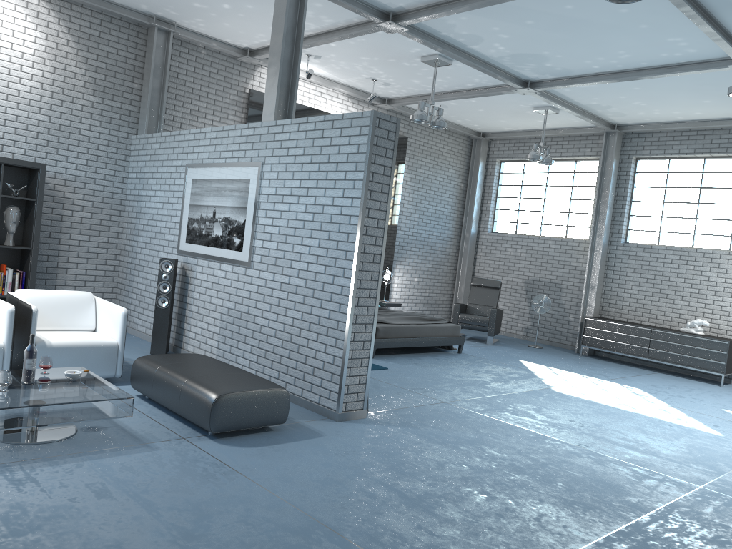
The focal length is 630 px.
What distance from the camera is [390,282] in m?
11.2

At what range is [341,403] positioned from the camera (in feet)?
16.7

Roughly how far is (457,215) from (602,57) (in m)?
5.69

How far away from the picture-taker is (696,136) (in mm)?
10168

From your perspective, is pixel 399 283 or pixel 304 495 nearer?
pixel 304 495

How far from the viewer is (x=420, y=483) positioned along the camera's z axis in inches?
155

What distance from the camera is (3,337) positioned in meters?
4.89

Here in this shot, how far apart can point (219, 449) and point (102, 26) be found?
6043 mm

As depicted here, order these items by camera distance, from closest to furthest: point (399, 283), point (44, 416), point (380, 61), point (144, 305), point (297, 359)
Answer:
point (44, 416)
point (297, 359)
point (144, 305)
point (380, 61)
point (399, 283)

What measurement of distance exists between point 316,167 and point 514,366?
4.79 metres

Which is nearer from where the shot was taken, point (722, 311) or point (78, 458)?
point (78, 458)

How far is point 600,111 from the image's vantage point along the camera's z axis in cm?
1014

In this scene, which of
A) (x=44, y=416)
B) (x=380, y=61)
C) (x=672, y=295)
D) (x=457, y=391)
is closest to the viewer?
(x=44, y=416)

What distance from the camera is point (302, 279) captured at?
218 inches

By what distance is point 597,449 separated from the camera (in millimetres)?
5170

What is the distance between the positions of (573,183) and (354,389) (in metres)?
8.21

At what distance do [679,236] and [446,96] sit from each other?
4.50 metres

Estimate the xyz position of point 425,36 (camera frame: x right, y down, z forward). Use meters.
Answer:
(0.70, -2.79, 7.45)

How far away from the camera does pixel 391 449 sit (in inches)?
180

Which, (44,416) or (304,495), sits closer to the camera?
(304,495)

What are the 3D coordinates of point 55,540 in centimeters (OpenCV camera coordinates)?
(-135, 116, 276)

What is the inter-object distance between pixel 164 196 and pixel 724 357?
8.09m

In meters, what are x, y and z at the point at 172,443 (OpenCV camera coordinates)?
(-1.26, 1.11, 4.15)
